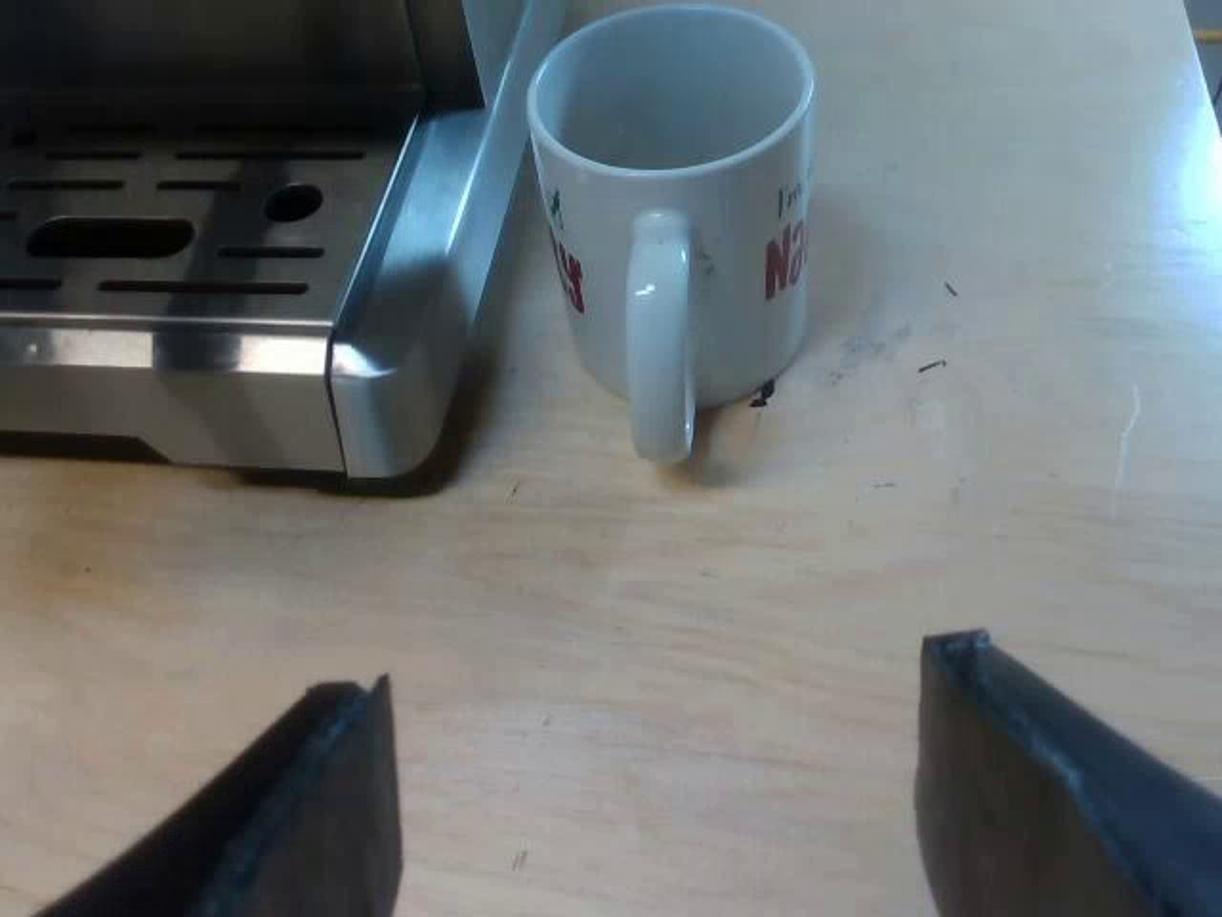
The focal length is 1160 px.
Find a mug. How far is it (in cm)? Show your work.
Position in the image: (673, 113)
Edge pixels: (552, 234), (806, 234)
Span in the image = 806 - 552 = 254 px
Physical span: about 7.5 cm
Distance = focal length * physical span / span in the image = 1160 * 7.5 / 254 = 34.3 cm
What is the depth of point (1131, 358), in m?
0.376
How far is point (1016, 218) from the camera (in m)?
0.421
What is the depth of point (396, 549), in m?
0.356
